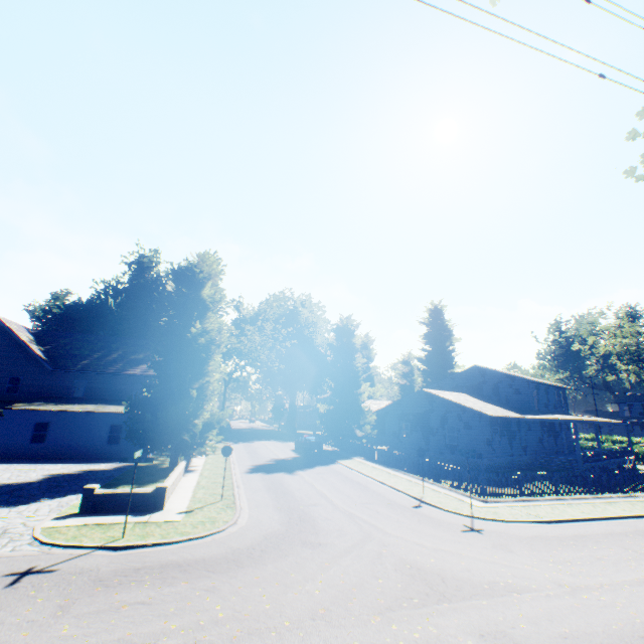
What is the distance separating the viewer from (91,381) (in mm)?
30125

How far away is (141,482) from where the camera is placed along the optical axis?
17.5 metres

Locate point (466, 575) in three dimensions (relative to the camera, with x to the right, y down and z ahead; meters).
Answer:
(3.85, 6.74, 8.58)

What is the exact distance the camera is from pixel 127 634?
5.81 meters

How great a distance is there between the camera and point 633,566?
31.4ft

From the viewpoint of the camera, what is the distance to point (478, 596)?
7.59 m

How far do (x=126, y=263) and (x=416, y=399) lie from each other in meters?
46.9

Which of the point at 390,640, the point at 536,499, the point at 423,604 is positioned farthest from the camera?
the point at 536,499

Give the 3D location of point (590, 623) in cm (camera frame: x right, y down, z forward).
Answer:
(560, 630, 673)

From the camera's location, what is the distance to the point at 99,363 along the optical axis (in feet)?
103

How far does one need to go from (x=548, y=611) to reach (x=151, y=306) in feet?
155

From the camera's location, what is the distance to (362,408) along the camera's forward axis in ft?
116

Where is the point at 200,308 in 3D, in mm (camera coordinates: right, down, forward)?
(-9079, -1017, 24109)

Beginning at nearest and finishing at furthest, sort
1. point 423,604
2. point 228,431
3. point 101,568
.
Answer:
point 423,604, point 101,568, point 228,431

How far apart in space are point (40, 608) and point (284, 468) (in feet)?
59.6

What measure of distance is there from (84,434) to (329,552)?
24161 millimetres

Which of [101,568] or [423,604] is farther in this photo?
[101,568]

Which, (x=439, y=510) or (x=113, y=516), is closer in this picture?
(x=113, y=516)

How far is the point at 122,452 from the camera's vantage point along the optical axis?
82.9 feet

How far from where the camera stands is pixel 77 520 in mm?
11125

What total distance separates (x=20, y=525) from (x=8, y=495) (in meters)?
5.22

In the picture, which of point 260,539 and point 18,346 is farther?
point 18,346

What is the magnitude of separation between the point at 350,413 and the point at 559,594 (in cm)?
2852
